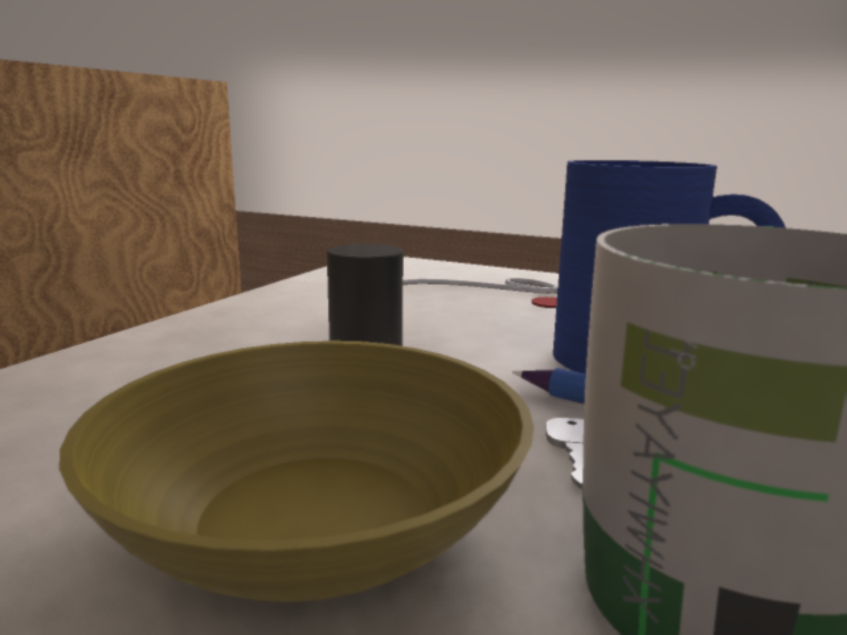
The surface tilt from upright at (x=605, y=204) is 0 deg.
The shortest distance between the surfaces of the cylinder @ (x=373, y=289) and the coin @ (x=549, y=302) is 131 mm.
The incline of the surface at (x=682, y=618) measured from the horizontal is 85 deg.
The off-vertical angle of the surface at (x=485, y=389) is 22 deg.
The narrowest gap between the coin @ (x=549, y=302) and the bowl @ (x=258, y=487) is 216 mm.
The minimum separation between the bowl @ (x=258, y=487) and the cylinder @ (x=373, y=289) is 68 mm.
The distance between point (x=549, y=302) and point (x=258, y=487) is 281 mm.
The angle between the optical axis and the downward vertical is 74 deg.
